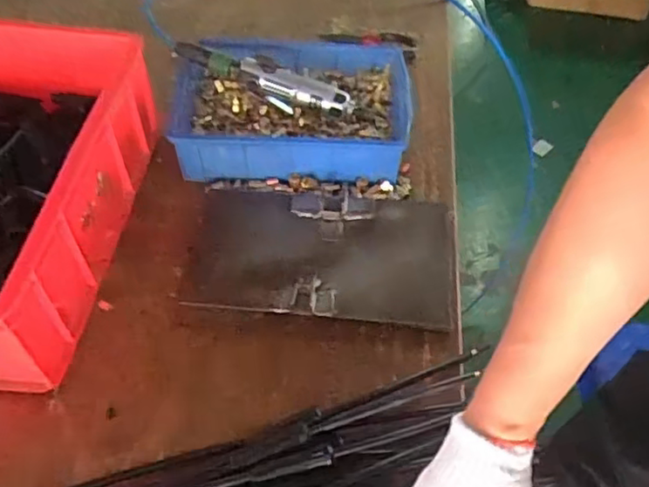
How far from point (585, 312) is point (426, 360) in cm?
29.3

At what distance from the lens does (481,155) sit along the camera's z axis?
1.845m

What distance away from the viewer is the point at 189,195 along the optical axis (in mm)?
828

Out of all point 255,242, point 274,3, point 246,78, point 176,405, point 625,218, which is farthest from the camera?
point 274,3

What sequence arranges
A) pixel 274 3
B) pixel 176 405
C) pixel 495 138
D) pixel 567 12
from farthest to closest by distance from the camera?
pixel 567 12, pixel 495 138, pixel 274 3, pixel 176 405

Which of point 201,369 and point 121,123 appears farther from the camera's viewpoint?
point 121,123

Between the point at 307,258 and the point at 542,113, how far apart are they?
146.8 cm

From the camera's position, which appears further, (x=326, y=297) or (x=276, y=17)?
(x=276, y=17)

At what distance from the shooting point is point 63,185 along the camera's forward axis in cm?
65.3

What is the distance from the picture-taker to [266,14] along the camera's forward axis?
1.144 m

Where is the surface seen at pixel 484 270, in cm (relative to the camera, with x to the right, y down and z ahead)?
(44.1, 7.3, 169.5)

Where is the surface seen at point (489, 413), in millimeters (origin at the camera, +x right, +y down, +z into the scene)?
(107, 110, 396)

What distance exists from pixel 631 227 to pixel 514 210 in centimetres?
150.9

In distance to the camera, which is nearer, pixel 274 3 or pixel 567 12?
pixel 274 3

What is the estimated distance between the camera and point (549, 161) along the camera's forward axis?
1930 mm

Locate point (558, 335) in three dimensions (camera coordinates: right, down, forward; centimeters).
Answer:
(15.1, 5.9, 39.2)

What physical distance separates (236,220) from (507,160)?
130.2cm

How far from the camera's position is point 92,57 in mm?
786

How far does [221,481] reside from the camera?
0.547 metres

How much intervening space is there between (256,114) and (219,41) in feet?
0.365

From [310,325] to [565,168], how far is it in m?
1.573

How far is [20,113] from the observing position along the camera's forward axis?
0.860m

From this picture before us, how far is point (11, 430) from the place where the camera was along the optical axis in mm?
627
